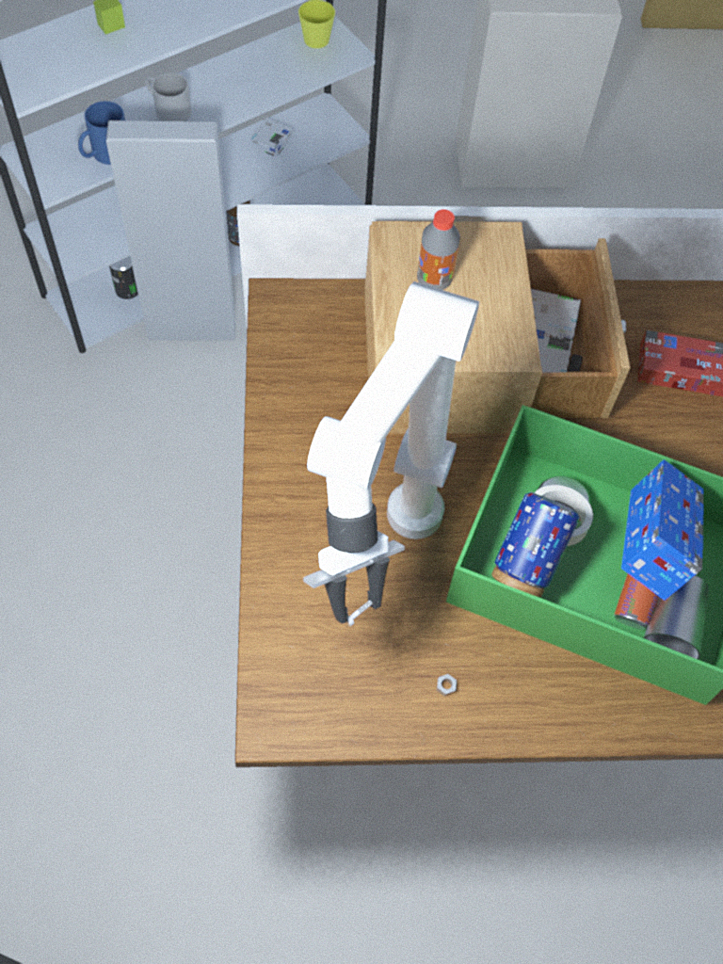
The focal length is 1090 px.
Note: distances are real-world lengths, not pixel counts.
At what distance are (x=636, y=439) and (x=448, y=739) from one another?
602 millimetres

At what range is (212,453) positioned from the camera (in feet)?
8.525

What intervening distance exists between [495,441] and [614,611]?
1.101 feet

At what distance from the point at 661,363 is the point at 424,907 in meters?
1.136

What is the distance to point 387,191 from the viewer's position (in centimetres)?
304.0

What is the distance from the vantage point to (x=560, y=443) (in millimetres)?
1695

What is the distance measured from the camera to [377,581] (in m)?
1.322

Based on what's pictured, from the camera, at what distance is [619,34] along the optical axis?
341.2 cm

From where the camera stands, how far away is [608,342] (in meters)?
1.713

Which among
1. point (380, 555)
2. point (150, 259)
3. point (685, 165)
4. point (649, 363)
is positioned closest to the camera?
point (380, 555)

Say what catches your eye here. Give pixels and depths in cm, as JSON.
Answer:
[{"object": "bottle", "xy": [439, 250], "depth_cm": 161.5}, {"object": "box", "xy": [664, 530], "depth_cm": 143.9}]

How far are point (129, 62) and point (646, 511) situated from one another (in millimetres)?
1389

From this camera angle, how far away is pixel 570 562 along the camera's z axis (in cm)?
166.1

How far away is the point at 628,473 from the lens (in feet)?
5.538

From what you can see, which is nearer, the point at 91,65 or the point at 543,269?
the point at 543,269

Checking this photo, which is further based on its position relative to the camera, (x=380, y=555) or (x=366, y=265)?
(x=366, y=265)

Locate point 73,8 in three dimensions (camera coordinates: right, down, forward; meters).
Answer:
(-0.890, -1.464, 3.359)

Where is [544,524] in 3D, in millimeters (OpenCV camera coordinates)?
(256, 60, 1518)
